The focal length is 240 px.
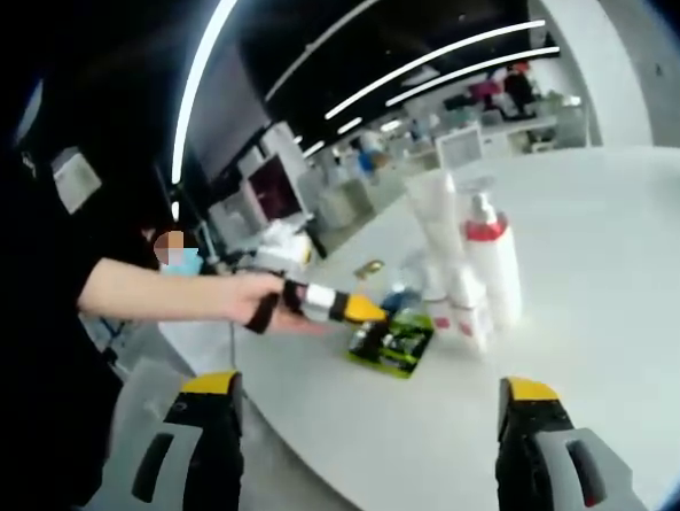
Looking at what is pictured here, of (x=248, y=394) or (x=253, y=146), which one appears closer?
(x=248, y=394)

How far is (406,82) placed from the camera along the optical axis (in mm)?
3358

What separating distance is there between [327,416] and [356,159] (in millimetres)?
3226

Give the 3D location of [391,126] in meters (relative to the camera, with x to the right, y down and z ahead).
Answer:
(0.879, -2.336, 3.886)

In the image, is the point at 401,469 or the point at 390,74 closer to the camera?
the point at 401,469

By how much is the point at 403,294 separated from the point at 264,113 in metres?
0.559

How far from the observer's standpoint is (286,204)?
2.626 feet

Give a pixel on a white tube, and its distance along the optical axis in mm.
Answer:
(438, 226), 231 mm

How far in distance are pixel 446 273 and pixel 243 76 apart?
2.372ft

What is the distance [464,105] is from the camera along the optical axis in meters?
3.100

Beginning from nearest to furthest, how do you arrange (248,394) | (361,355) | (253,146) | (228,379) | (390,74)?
(228,379), (361,355), (248,394), (253,146), (390,74)

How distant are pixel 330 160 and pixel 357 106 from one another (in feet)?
3.842

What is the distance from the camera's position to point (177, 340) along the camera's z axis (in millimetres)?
537

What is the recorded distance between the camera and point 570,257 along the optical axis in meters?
0.229

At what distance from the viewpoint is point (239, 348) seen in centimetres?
52.1

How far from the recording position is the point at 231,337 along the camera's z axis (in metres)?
0.564

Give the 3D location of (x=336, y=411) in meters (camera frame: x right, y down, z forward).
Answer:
(-0.008, 0.182, 0.243)

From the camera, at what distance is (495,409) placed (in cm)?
14.9
